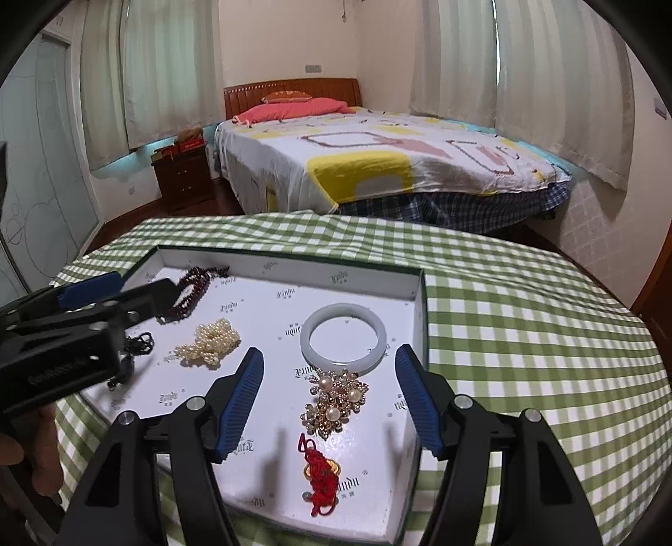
> Tell me the distance from the viewpoint to the table at (525,336).
[A] 0.088 metres
[B] 0.040 metres
[C] 0.192 metres
[D] 0.421 metres
[C] 0.192 metres
> Tell me the distance from the viewpoint to the shallow white tray at (290,273).
[A] 0.108 metres
[B] 0.070 metres
[C] 0.256 metres
[D] 0.166 metres
[C] 0.256 metres
> Tell me the distance from the viewpoint to the spot at pixel (288,156).
[A] 0.457 metres
[B] 0.670 metres
[A] 0.457 metres
